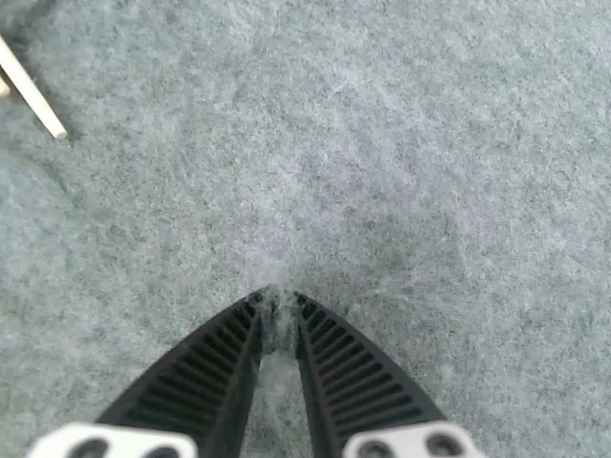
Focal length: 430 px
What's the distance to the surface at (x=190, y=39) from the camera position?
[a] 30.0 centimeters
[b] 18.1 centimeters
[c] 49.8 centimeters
b
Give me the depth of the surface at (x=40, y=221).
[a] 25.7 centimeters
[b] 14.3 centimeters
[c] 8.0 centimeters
b
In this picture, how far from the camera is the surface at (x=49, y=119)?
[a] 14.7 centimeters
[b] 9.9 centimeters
a
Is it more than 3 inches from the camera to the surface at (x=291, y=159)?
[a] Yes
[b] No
a
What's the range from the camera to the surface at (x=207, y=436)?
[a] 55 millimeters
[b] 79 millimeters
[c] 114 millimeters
b
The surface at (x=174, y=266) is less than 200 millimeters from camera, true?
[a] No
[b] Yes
b
